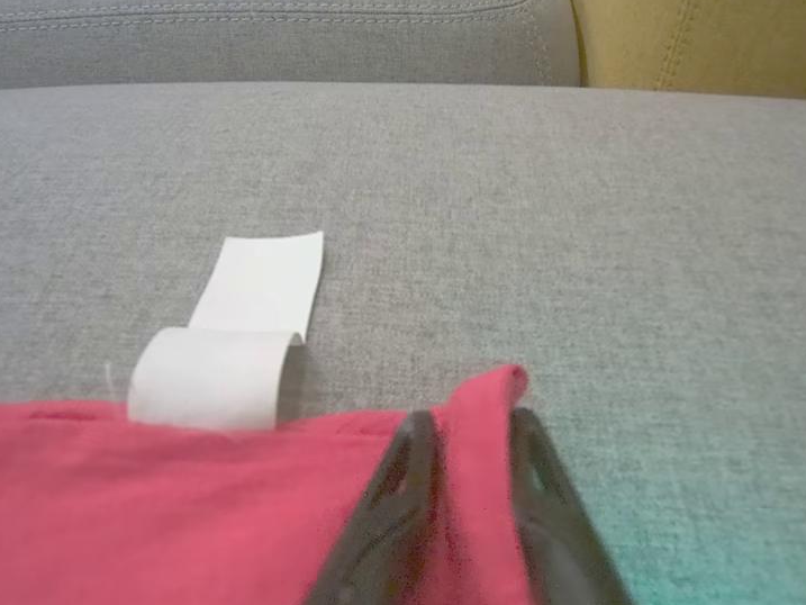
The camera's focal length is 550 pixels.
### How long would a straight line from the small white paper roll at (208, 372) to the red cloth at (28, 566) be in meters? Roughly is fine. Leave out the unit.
0.04

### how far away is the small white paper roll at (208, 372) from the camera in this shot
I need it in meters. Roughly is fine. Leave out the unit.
0.10

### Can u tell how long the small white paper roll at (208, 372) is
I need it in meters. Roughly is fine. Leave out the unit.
0.03

